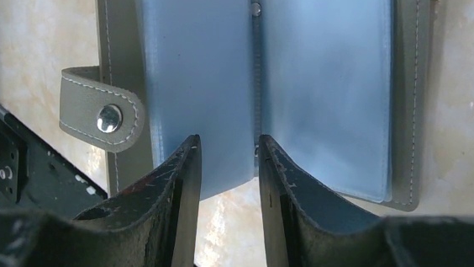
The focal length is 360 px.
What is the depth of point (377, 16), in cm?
14.1
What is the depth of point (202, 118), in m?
0.156
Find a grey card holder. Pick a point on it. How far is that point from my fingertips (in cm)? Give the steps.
Where the fingertips would meet: at (230, 142), depth ≈ 14.9 cm
Grey card holder: at (285, 57), depth ≈ 17.1 cm
Forward = object depth - fingertip depth = 17.1 - 14.9 = 2.2 cm
Right of the fingertips ≈ 2.5 cm
Down from the fingertips ≈ -3.6 cm
Total distance = sqrt(forward^2 + right^2 + down^2) = sqrt(2.2^2 + 2.5^2 + (-3.6)^2) = 4.9 cm
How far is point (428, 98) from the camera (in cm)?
14.8
